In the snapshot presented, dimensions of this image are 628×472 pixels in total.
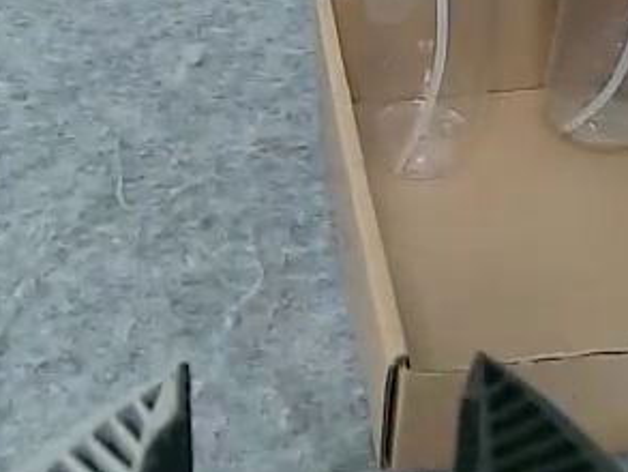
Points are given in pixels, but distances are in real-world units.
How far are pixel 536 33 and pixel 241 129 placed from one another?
12.1 centimetres

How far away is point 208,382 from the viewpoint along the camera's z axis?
29.9cm

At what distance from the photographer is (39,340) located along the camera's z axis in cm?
31.7

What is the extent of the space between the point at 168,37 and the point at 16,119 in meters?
0.08

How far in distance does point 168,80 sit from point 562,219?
176 mm

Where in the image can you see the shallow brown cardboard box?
(367, 252)

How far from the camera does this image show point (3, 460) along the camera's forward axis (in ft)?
0.93

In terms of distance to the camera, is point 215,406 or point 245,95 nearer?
point 215,406

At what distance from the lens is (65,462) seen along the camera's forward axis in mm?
105

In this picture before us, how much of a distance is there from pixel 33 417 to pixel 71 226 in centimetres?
8.5

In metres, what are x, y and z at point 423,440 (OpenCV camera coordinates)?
(0.028, 0.052, 0.251)

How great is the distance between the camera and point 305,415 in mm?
291

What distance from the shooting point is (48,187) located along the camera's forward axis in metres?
0.37

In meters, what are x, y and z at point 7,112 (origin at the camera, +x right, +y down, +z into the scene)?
(-0.127, -0.051, 0.398)

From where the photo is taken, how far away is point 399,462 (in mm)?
259

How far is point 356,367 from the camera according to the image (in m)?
0.30

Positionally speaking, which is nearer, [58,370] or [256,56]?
[58,370]
